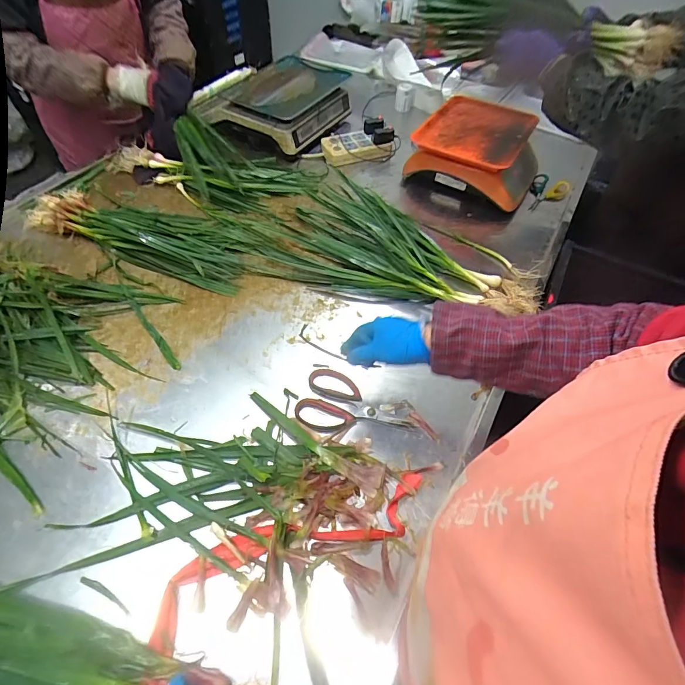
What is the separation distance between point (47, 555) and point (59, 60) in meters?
0.996

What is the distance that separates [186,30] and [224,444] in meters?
1.138

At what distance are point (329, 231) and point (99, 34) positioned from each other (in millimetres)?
734

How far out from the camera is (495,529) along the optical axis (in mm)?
206

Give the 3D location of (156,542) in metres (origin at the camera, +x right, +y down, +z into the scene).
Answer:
(-0.242, 0.261, 0.492)

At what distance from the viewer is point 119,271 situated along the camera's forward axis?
2.510 ft

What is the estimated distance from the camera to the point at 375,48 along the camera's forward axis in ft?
4.694

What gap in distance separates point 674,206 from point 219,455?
36.24 inches

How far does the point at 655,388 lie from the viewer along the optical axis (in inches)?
8.16

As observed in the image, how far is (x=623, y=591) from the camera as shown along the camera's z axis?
13.2 cm

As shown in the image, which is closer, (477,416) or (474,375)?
(474,375)

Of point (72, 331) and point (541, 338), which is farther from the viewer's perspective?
point (72, 331)

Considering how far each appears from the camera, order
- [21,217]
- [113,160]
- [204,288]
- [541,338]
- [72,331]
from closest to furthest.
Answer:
1. [541,338]
2. [72,331]
3. [204,288]
4. [21,217]
5. [113,160]

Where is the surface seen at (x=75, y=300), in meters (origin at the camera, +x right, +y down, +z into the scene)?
(-0.497, -0.078, 0.703)

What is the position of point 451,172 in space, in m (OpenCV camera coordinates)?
(0.261, -0.406, 0.901)

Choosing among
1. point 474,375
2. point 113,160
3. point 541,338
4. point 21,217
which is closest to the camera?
point 541,338

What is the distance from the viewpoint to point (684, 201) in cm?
69.5

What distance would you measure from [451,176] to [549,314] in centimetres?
62.1

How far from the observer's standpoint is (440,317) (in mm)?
454

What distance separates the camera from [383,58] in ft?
4.553

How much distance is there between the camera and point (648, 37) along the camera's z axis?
734 mm

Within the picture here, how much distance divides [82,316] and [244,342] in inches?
11.90

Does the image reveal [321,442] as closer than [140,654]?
No
